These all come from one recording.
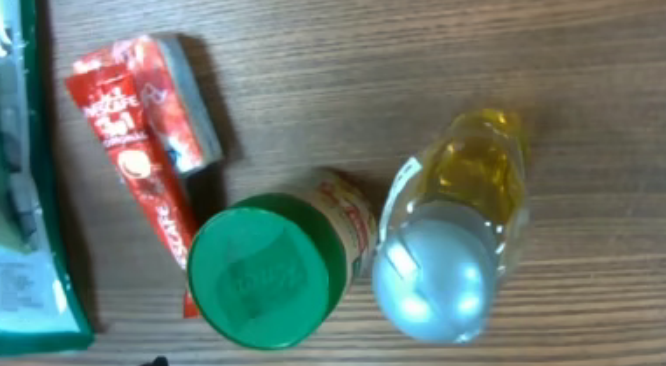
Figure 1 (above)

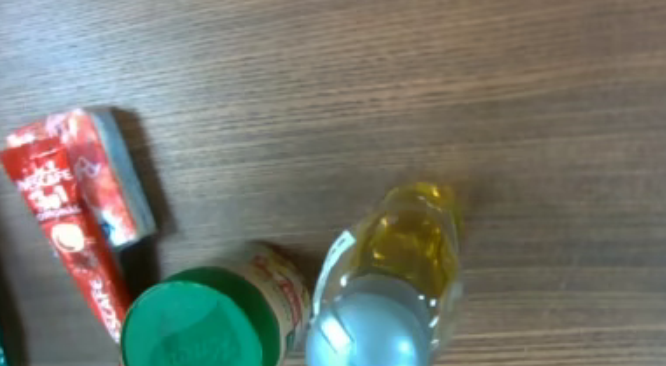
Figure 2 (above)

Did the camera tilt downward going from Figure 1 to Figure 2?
no
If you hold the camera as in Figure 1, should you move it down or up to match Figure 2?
up
